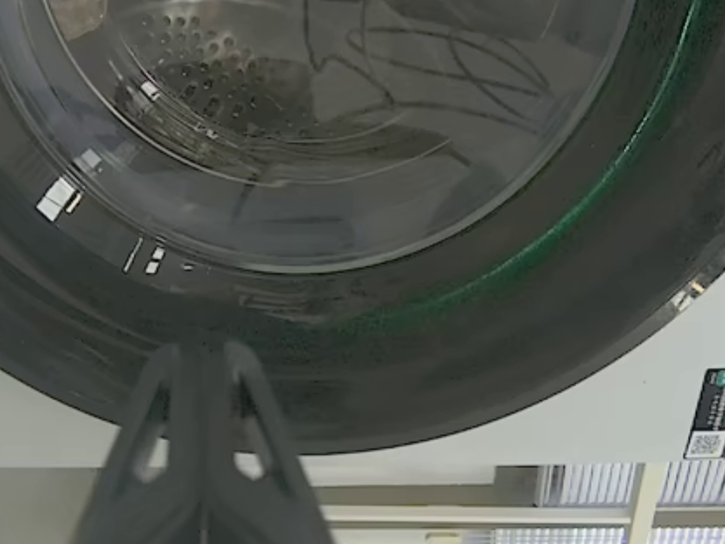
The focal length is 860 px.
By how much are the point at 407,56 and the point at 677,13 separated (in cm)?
10.8

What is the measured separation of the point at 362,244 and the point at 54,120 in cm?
15.6

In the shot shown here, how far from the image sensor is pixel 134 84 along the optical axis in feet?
1.264

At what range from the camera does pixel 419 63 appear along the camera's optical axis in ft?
1.258

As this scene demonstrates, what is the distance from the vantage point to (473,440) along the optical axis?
48.0 centimetres

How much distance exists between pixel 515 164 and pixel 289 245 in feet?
0.358

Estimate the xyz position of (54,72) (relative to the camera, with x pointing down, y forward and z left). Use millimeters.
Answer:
(-93, 374, 143)

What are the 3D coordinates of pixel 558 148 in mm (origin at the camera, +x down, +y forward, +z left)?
(-53, 381, -83)

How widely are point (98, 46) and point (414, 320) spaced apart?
194 mm

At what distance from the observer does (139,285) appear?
15.42 inches

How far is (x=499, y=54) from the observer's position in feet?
1.239

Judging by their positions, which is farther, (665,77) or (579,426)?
(579,426)

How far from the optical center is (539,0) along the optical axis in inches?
14.41

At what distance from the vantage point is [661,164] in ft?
1.219

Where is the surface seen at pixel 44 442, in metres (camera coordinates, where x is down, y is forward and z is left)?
(0.099, 0.474, 0.183)

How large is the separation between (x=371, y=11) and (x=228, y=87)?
0.243ft

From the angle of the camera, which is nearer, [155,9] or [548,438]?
[155,9]

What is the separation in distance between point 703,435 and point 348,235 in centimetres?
22.7

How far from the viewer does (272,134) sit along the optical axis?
15.71 inches

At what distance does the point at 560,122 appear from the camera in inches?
14.96
